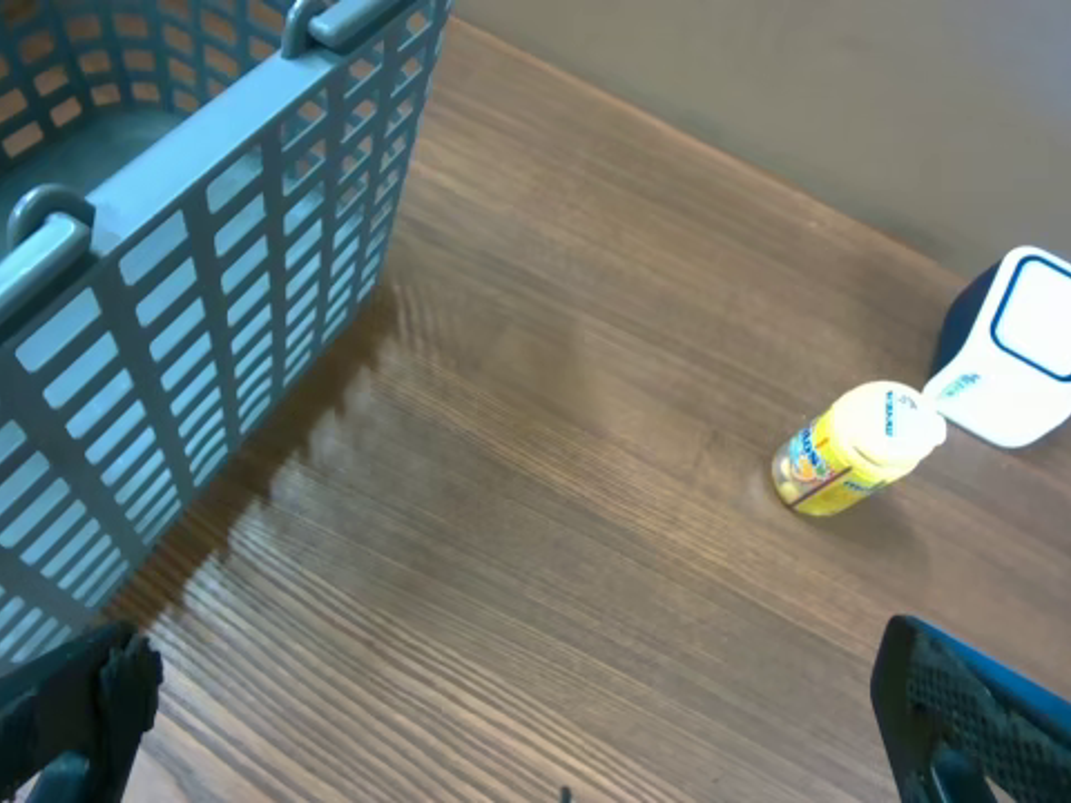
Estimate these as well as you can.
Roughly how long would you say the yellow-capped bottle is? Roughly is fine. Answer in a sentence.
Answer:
The object referred to as the yellow-capped bottle is roughly 0.11 m long.
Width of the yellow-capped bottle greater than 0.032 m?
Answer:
yep
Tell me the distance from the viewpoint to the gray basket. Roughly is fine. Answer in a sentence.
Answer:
The range from the camera to the gray basket is 0.20 m.
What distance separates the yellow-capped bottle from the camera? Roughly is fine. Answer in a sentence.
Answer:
The depth of the yellow-capped bottle is 0.41 m.
